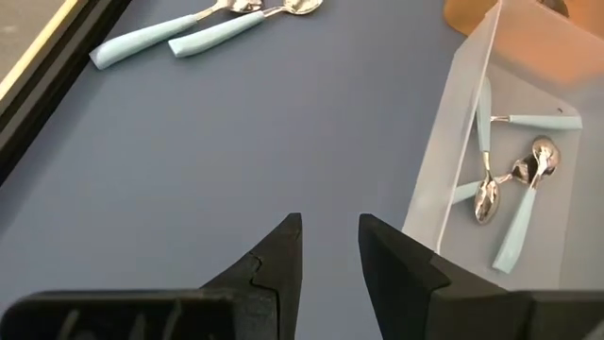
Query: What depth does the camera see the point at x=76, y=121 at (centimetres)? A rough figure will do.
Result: I'd estimate 23 centimetres.
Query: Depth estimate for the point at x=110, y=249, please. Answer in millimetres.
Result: Roughly 220 millimetres.
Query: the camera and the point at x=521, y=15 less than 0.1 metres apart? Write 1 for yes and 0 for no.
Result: 0
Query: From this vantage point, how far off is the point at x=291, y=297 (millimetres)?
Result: Approximately 73 millimetres.
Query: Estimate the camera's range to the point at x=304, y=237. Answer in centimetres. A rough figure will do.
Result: I'd estimate 25 centimetres.
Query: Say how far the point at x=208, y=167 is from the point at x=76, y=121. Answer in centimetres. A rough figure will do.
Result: About 11 centimetres.
